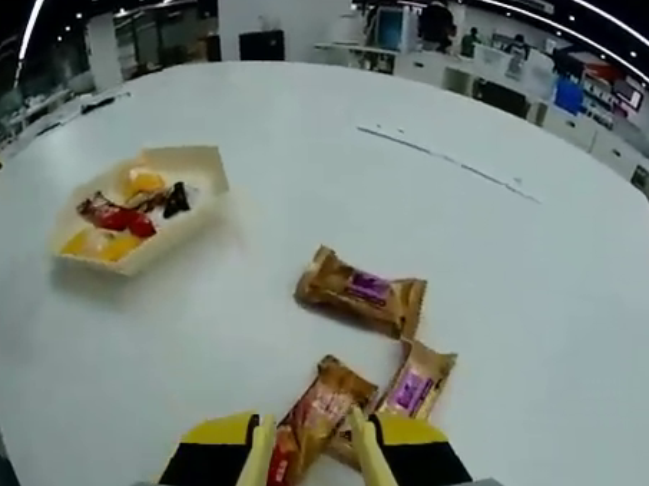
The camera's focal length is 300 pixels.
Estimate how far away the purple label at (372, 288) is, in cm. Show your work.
True size ≈ 2.6 cm
Opposite edges: (349, 280), (387, 294)
Size in the image = sqrt((387 - 349)^2 + (294 - 280)^2) = 40 px
Distance from the camera = focal length * true size / size in the image = 300 * 2.6 / 40 = 19.5 cm
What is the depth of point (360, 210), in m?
0.283
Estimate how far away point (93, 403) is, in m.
0.149
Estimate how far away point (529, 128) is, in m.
0.611
